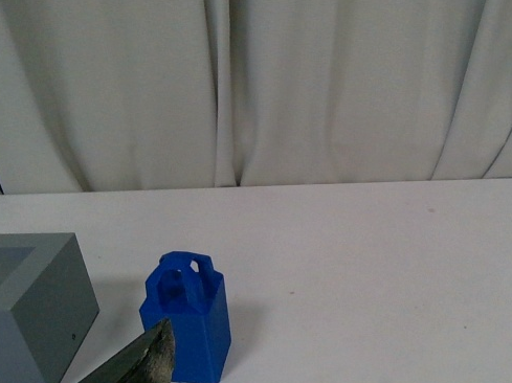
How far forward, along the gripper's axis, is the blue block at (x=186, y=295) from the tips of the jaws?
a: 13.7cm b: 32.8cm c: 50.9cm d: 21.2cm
a
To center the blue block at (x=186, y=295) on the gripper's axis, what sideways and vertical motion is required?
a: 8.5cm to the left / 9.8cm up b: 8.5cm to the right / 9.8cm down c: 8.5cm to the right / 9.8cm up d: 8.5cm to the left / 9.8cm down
d
